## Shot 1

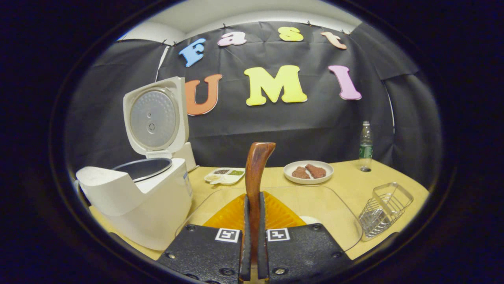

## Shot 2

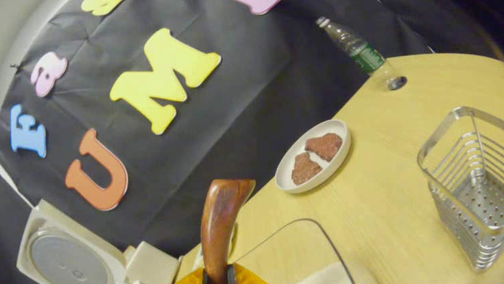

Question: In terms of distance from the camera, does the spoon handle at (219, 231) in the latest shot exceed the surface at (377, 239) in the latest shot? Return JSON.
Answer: {"value": false}

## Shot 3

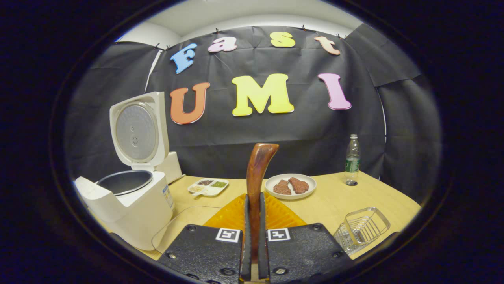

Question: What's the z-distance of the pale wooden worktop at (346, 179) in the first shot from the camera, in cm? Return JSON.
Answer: {"value_cm": 33.3}

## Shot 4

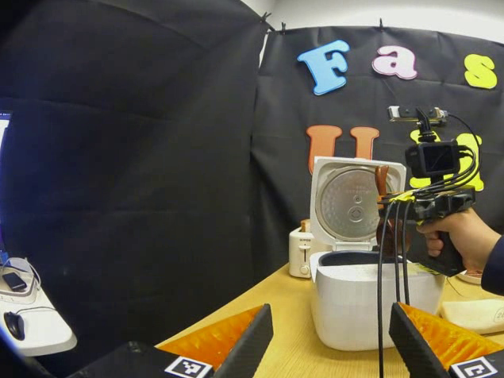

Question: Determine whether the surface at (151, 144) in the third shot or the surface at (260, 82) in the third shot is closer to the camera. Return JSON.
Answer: {"value": "surface at (151, 144) in the third shot"}

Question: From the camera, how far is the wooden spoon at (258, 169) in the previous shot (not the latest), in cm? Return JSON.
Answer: {"value_cm": 12.2}

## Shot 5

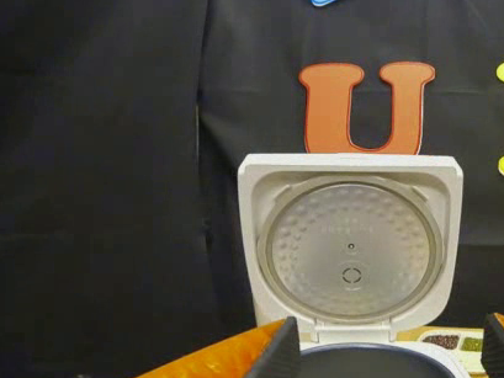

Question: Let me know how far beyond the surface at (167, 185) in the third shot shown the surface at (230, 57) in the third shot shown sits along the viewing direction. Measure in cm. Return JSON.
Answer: {"value_cm": 39.2}

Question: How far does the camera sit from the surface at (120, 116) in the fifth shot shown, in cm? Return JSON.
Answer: {"value_cm": 82.6}

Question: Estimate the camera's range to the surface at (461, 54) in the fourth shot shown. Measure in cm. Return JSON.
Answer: {"value_cm": 74.9}

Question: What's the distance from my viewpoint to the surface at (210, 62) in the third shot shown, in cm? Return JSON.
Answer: {"value_cm": 65.4}

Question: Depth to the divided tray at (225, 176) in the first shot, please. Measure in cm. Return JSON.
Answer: {"value_cm": 48.3}

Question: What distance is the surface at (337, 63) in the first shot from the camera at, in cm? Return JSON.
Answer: {"value_cm": 52.0}

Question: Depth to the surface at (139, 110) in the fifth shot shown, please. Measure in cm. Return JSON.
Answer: {"value_cm": 85.3}

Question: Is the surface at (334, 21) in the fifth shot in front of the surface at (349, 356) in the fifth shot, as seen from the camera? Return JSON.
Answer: {"value": false}

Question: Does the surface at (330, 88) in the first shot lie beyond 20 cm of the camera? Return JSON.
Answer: {"value": true}

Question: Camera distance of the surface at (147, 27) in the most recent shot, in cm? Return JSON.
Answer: {"value_cm": 83.6}

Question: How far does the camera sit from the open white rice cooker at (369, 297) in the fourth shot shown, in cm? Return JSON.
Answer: {"value_cm": 29.7}

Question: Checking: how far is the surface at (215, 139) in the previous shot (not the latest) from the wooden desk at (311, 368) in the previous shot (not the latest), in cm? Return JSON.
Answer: {"value_cm": 90.1}

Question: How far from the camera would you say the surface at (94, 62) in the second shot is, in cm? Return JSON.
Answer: {"value_cm": 60.6}

